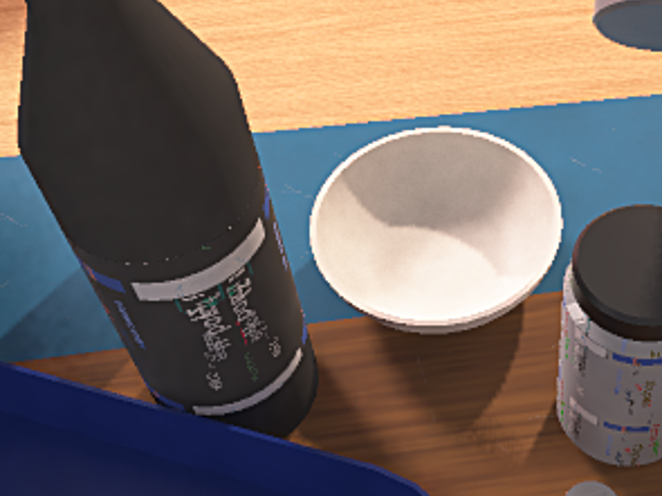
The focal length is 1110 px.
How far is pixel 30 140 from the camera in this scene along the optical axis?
1.226ft

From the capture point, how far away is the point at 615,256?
409 mm

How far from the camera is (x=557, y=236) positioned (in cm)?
52.3

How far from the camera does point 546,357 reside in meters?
0.522

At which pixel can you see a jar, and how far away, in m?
[636,333], 0.397 m

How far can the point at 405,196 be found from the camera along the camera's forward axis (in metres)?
0.584

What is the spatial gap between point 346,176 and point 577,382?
0.181 meters

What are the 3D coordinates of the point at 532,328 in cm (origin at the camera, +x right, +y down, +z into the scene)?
(9.8, 3.9, 53.3)

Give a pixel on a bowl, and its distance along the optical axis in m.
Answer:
[436,230], 0.573 m

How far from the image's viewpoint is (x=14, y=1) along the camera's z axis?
186.7 centimetres

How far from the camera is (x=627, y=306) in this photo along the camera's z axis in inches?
15.56

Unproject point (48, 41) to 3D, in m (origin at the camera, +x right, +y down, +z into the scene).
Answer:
(-0.084, -0.062, 0.346)

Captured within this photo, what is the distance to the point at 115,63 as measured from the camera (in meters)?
0.348
